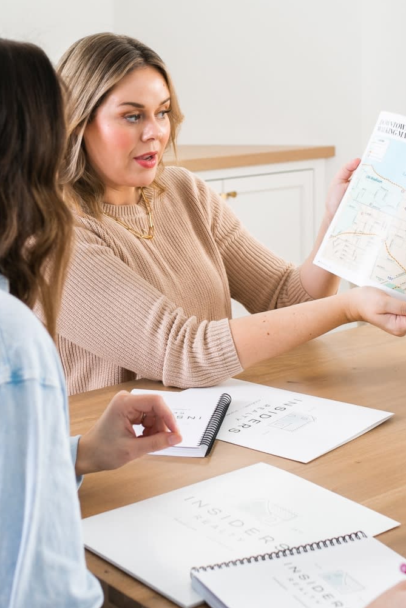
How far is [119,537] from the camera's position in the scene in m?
1.08

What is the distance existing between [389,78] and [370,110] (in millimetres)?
160

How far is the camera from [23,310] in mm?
812

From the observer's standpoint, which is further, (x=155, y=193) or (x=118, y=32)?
(x=118, y=32)

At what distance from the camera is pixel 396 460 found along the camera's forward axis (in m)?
1.29

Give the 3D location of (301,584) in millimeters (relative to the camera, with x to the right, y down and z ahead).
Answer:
(85, 243, 945)

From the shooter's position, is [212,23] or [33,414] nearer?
[33,414]

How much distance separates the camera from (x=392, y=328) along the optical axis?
5.14 feet

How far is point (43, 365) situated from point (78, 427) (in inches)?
25.1

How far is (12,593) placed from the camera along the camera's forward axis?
74 cm

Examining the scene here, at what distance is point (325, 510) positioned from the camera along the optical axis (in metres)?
1.12

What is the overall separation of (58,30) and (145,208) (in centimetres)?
174

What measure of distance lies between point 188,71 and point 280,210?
0.63 m

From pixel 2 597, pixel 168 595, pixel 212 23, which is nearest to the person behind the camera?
pixel 2 597

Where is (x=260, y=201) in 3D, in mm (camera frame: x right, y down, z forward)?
(184, -330, 3391)

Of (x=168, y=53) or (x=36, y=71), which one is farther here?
(x=168, y=53)

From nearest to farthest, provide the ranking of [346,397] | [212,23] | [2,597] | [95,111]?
[2,597]
[346,397]
[95,111]
[212,23]

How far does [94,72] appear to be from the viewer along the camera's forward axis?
1.90 metres

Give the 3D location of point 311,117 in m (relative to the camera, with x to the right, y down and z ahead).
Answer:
(0.38, -0.66, 3.68)

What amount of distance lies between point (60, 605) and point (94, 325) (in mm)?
973

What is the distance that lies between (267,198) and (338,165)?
1.21 ft

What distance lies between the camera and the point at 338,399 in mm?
1536

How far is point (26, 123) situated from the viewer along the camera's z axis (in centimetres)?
83
